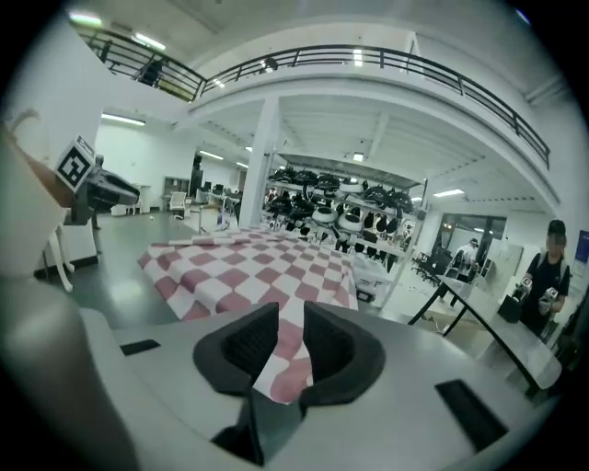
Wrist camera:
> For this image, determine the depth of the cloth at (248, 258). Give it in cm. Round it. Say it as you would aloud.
Fifty-one centimetres.
